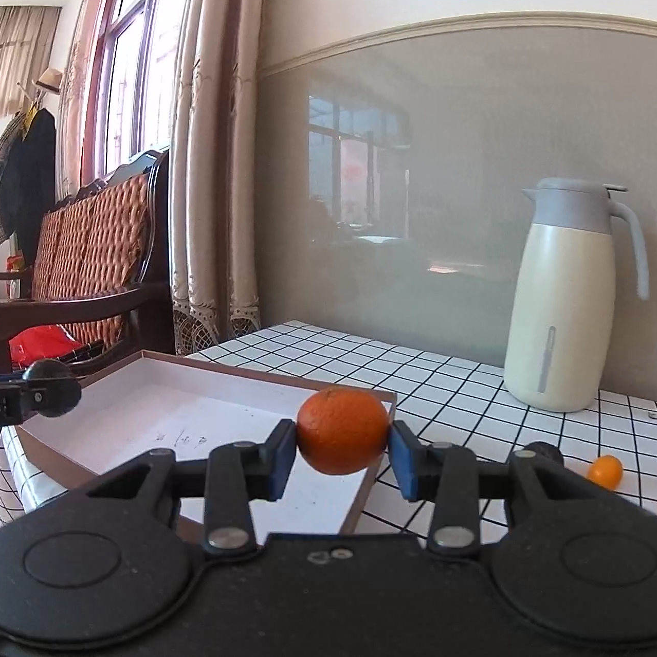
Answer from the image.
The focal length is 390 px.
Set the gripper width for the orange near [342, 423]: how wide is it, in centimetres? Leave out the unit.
2.9
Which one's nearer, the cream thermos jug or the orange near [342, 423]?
orange
